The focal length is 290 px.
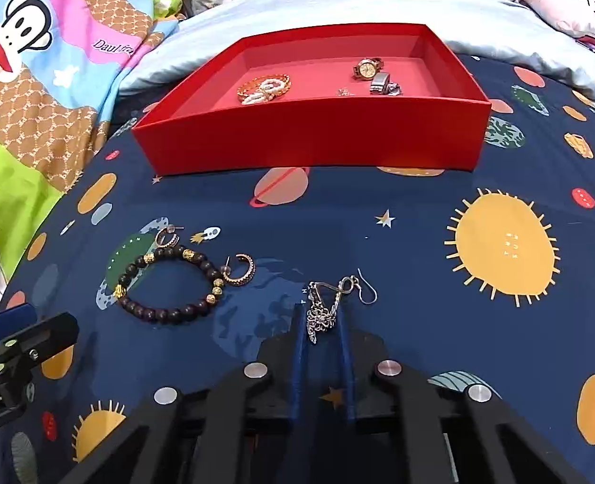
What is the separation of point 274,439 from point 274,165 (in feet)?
0.528

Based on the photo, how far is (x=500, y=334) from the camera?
10.2 centimetres

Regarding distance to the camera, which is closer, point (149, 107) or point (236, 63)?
point (236, 63)

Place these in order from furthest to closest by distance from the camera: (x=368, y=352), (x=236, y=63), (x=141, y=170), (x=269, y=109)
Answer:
(x=236, y=63) → (x=141, y=170) → (x=269, y=109) → (x=368, y=352)

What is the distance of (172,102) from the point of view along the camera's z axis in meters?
0.223

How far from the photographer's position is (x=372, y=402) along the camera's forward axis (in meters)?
0.068

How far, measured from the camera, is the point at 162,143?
0.190 meters

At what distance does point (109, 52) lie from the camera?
426 mm

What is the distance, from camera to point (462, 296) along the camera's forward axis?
117 millimetres

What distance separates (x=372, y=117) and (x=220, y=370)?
0.150m

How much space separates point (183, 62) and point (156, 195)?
0.933 ft

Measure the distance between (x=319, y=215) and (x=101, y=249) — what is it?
0.164 metres

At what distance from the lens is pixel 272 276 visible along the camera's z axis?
0.478ft

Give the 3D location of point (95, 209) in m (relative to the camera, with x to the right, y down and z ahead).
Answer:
(-0.188, -0.030, 0.224)

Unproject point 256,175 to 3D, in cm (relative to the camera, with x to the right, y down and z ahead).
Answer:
(-2.8, -4.5, 19.6)

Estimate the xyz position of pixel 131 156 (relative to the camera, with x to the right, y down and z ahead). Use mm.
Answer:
(-180, -91, 270)

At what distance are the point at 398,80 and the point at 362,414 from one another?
0.977 ft

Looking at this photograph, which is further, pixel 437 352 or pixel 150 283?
pixel 150 283

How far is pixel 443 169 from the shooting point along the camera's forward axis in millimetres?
165

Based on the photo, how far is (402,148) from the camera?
6.33 inches

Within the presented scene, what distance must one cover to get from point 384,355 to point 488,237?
0.093 metres

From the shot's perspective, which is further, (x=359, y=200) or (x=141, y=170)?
(x=141, y=170)

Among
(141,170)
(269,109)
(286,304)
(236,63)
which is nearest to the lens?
(286,304)
